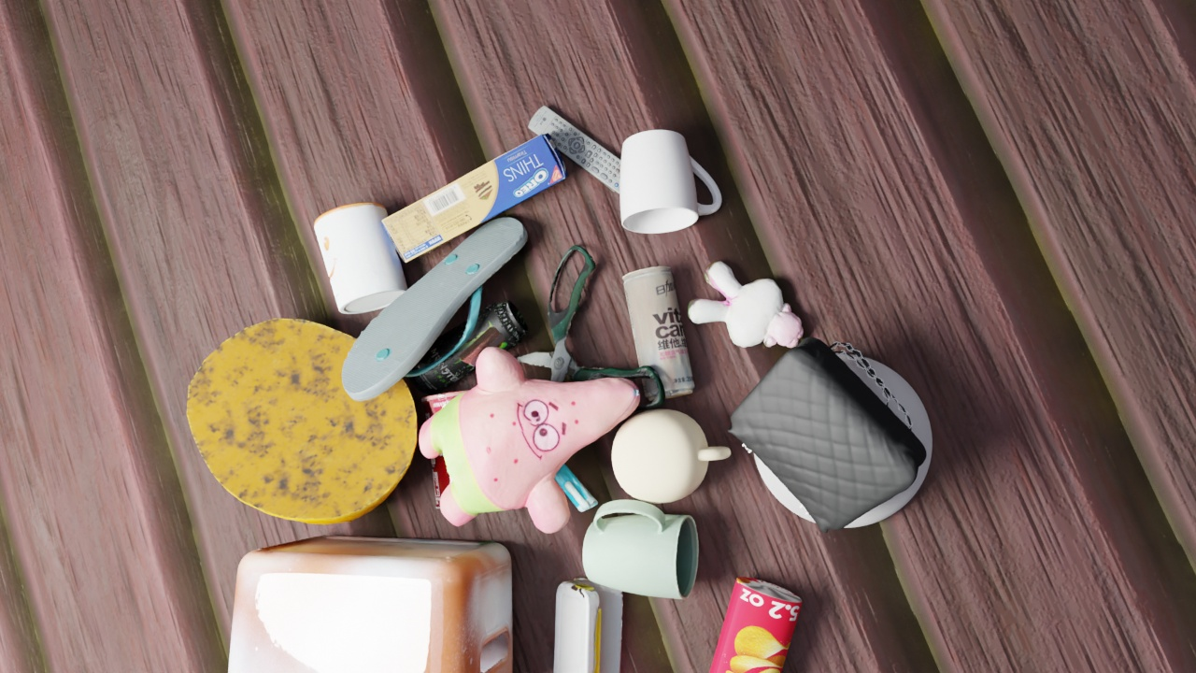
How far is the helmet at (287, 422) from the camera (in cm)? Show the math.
Edges: (187, 420), (417, 420)
True size ≈ 25.2 cm
Apparent size = 417 - 187 = 230 px
Focal length ≈ 860 px
Distance from the camera = focal length * true size / apparent size = 860 * 25.2 / 230 = 94.2 cm
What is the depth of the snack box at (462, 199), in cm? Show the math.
Edges: (392, 242), (558, 153)
True size ≈ 20.9 cm
Apparent size = sqrt((558 - 392)^2 + (242 - 153)^2) = 188 px
Distance from the camera = focal length * true size / apparent size = 860 * 20.9 / 188 = 95.6 cm
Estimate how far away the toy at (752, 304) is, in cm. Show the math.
Edges: (705, 276), (803, 328)
True size ≈ 11.6 cm
Apparent size = sqrt((803 - 705)^2 + (328 - 276)^2) = 111 px
Distance from the camera = focal length * true size / apparent size = 860 * 11.6 / 111 = 89.9 cm
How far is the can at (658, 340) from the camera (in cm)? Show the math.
Edges: (645, 267), (671, 398)
True size ≈ 14.1 cm
Apparent size = sqrt((671 - 645)^2 + (398 - 267)^2) = 134 px
Distance from the camera = focal length * true size / apparent size = 860 * 14.1 / 134 = 90.5 cm
